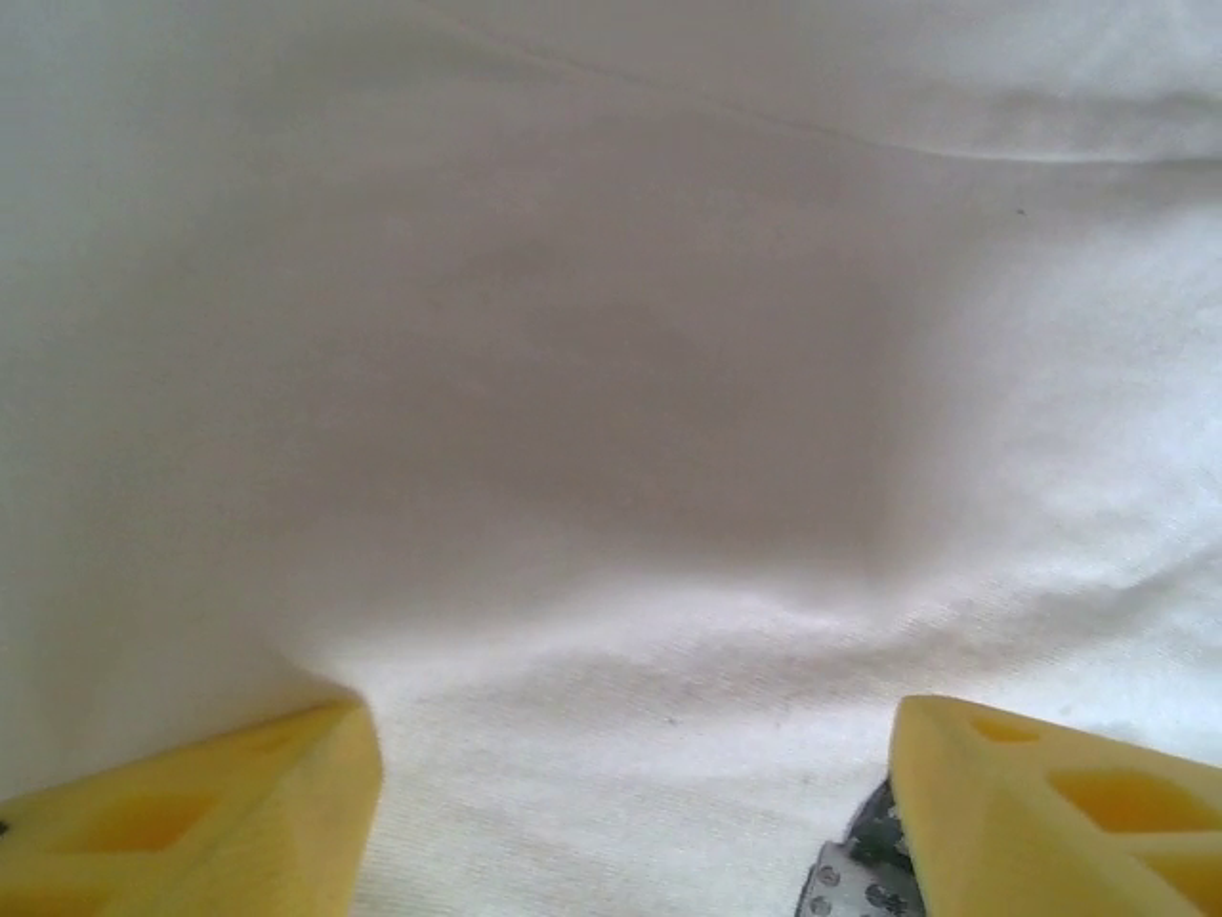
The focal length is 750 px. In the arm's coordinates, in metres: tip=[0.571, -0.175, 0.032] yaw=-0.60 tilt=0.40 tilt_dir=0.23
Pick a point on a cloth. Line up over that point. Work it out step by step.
Cloth: at (631, 390)
Spot straight below the gripper: (616, 705)
Offset right in the picture: about 0.001 m
Offset up in the picture: about 0.042 m
Picture right, in the arm's axes = (cos(yaw), sin(yaw)) = (cos(-0.60), sin(-0.60)) = (0.825, -0.565)
Picture up, in the arm's axes = (-sin(yaw), cos(yaw)) = (0.565, 0.825)
Move = offset right * picture right + offset up * picture up = 0.001 * (0.825, -0.565) + 0.042 * (0.565, 0.825) = (0.025, 0.034) m
Goal = tip + move = (0.571, -0.175) + (0.025, 0.034) = (0.596, -0.141) m
Distance to move = sqrt(0.025^2 + 0.034^2) = 0.042 m
Lined up to begin with (within 0.02 m)? 0.042 >= 0.02, so no
